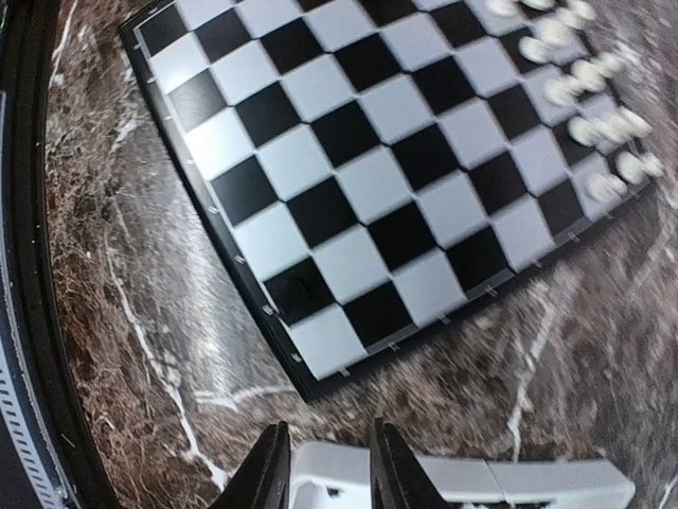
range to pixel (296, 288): 7.7 inches.
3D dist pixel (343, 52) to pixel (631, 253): 9.5 inches.
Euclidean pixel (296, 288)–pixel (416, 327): 2.7 inches.
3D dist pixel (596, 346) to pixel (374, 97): 9.0 inches.
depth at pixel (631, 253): 7.9 inches.
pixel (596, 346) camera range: 8.2 inches.
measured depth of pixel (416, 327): 7.7 inches.
